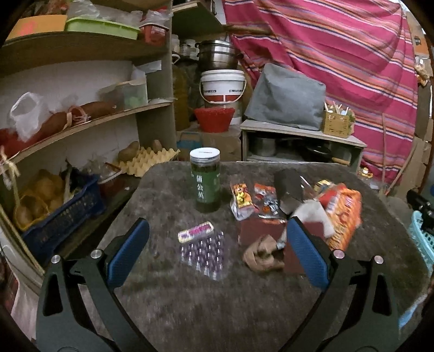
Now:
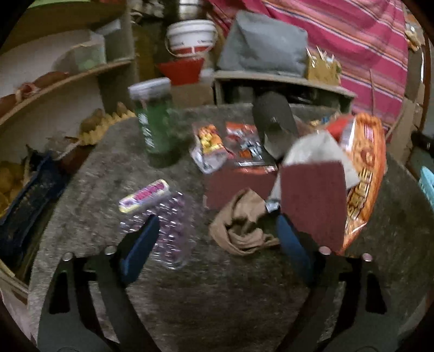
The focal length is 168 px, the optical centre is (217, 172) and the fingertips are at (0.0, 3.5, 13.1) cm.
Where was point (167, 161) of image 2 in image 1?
[209, 208]
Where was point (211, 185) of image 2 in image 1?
[242, 229]
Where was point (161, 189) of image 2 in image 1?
[208, 228]
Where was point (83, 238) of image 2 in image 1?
[145, 256]
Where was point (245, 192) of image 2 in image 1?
[265, 235]
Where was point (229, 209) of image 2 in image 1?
[255, 245]
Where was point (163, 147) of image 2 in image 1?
[210, 199]
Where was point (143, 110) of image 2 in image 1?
[199, 172]
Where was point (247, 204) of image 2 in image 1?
[266, 243]
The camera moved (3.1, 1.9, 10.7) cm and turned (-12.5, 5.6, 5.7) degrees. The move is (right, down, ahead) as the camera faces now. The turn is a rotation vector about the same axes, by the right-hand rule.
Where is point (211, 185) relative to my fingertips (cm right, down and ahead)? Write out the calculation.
Match in image 1: (242, 229)
Lens distortion: too large to triangulate
Depth by eye ≈ 19.8 cm
Right of the camera = (x − centre x) × depth ÷ focal length = (211 − 217) × 19.8 ÷ 168 = -0.7 cm
Down from the camera = (y − centre y) × depth ÷ focal length = (185 − 172) × 19.8 ÷ 168 = 1.5 cm
From the fingertips = (right, down, depth) − fingertips = (-0.7, 1.5, 19.8) − (0.0, 3.5, 13.1) = (-0.7, -2.0, 6.7) cm
Between the fingers? no
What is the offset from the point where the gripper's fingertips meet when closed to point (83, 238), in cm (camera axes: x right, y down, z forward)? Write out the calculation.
Match in image 1: (145, 256)
Lens distortion: too large to triangulate
Depth by eye ≈ 14.4 cm
Right of the camera ≈ -16.3 cm
Down from the camera ≈ 8.1 cm
From the fingertips = (right, down, depth) − fingertips = (-16.3, 8.1, 14.4) − (0.0, 3.5, 13.1) = (-16.3, 4.6, 1.3) cm
Between the fingers? no
